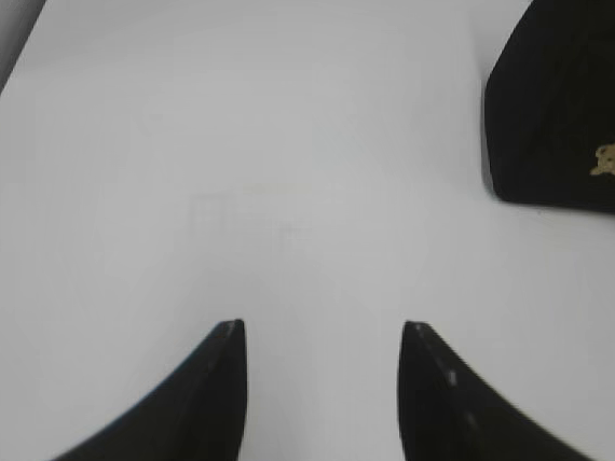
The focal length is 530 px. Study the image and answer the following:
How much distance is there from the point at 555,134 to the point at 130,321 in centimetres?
31.8

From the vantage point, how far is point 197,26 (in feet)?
1.691

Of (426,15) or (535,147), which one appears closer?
(535,147)

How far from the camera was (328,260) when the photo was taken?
37.7 centimetres

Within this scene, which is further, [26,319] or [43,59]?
[43,59]

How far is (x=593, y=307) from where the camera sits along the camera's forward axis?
0.370 meters

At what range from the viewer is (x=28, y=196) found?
392mm

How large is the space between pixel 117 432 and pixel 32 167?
0.386m

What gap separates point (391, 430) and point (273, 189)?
19.2 centimetres

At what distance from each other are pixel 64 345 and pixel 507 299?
0.955ft

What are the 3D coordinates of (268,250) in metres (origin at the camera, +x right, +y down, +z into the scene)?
(-0.028, 0.014, 0.378)

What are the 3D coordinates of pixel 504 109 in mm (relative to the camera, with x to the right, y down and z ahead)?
(160, -99, 431)

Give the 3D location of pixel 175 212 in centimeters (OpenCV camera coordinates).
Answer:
(-9.7, -1.3, 39.1)

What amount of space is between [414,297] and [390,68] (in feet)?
0.791

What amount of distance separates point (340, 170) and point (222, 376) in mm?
339

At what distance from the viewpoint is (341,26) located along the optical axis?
1.736 feet

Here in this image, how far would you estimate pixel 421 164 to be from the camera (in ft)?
1.424

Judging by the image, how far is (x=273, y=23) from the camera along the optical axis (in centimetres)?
52.5

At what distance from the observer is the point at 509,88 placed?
42.5 centimetres

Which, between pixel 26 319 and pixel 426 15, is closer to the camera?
pixel 26 319

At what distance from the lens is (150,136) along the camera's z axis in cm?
43.1
